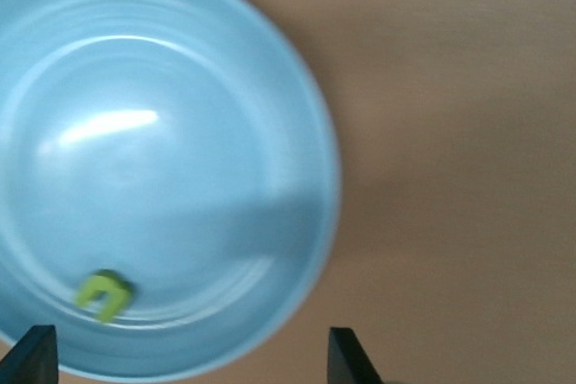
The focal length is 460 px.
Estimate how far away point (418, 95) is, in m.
0.218
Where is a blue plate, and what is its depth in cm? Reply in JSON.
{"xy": [122, 102], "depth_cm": 22.3}
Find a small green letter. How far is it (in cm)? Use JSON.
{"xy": [101, 290], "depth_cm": 24.0}
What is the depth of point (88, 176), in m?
0.232
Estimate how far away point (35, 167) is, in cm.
23.2
